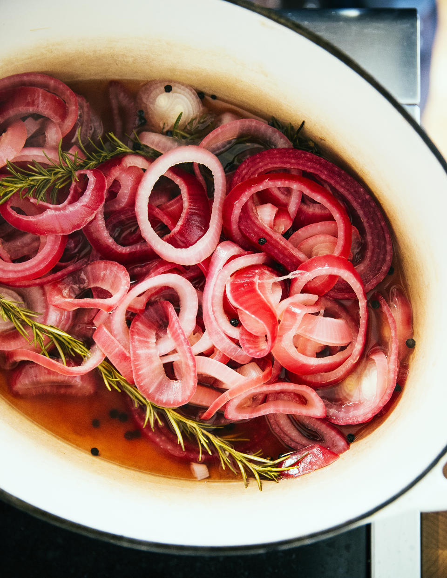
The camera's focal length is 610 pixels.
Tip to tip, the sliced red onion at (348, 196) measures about 8 cm.
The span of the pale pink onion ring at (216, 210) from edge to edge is 4 cm.
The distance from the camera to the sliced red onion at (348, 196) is 29 cm.
